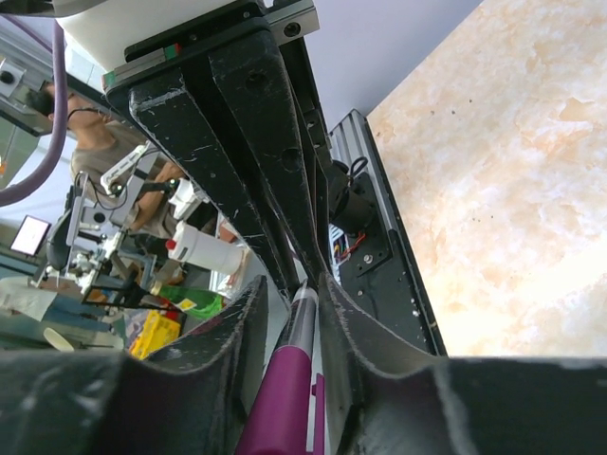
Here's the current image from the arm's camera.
Estimate how far the spot at pixel (113, 36) lies from the spot at pixel (413, 102) in the physical scene. Use cm. Digits only.
Answer:
61.3
Tell me the distance from the viewpoint to the spot at pixel (159, 275). Use cm. Digits only.
Answer:
353.2
Which would the camera see as farther away: the spot at pixel (16, 219) or the spot at pixel (413, 102)?
Answer:
spot at pixel (16, 219)
What's the length of the vector from the spot at pixel (16, 219) to the spot at pixel (159, 275)? Use cm. Digits only.
Answer:
127.4
What's the difference between how far the spot at pixel (100, 243) is and how far the spot at pixel (113, 36) is from the camera? Use cm. Digits only.
Answer:
276.3
